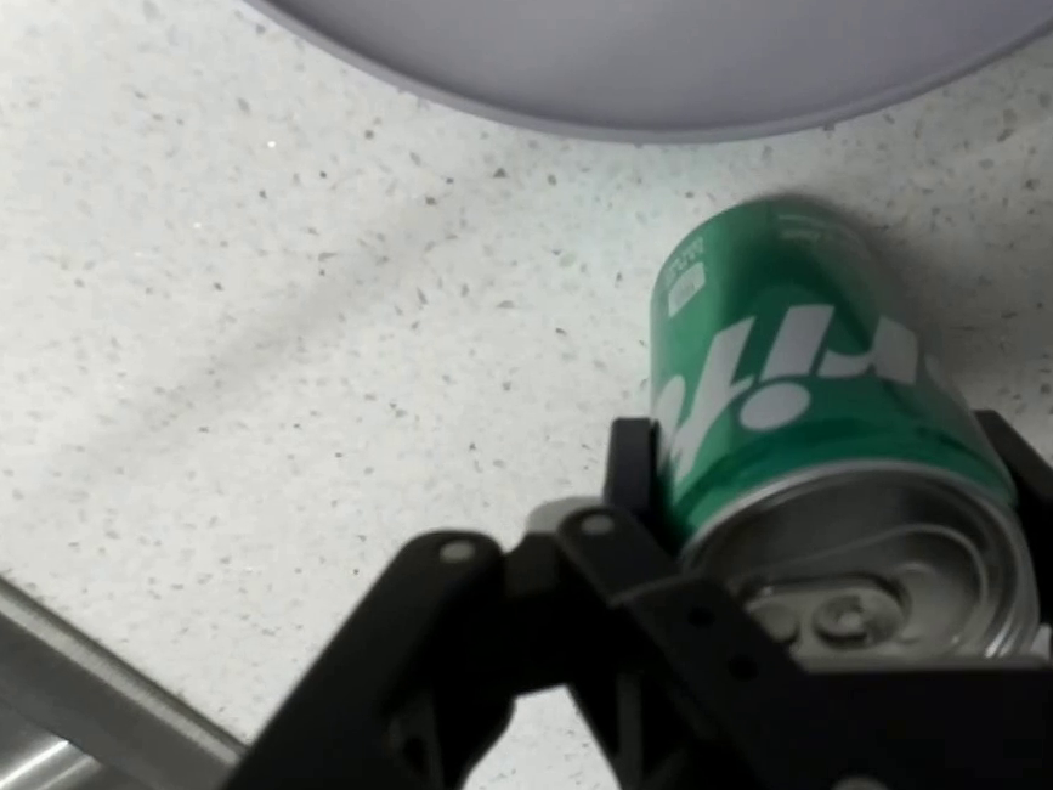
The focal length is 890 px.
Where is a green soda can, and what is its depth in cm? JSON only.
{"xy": [836, 484], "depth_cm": 12.7}
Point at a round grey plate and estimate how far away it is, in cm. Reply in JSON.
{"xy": [615, 40], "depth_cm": 18.4}
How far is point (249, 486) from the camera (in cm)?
24.2
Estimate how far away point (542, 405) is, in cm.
23.1
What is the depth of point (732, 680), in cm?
8.3
